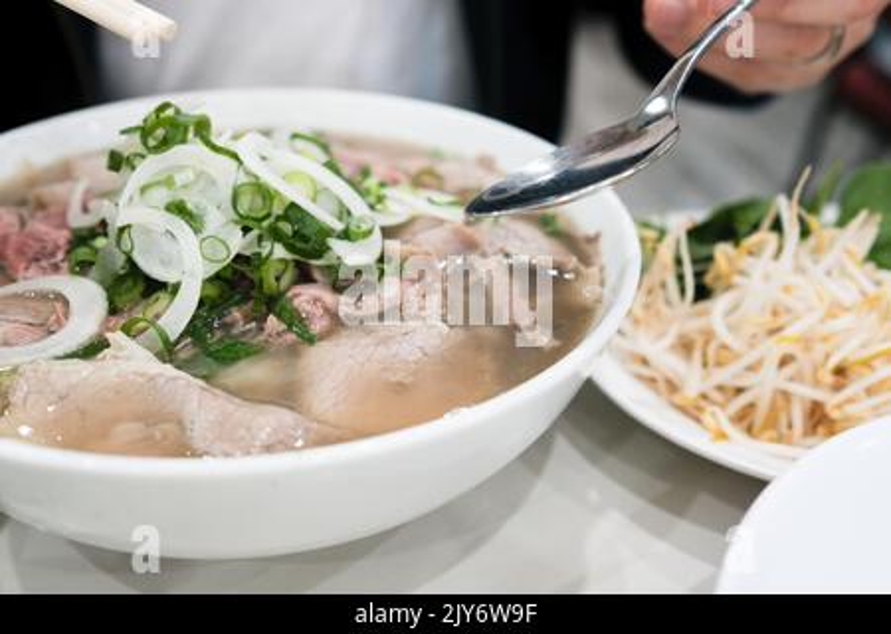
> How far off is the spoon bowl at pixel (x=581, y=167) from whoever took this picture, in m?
0.423
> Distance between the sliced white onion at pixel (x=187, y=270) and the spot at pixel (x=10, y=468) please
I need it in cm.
7.8
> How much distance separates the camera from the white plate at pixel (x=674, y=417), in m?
0.437
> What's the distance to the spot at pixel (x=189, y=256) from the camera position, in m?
0.385
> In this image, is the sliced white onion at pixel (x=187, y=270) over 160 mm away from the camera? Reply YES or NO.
YES
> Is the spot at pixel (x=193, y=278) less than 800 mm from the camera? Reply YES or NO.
YES
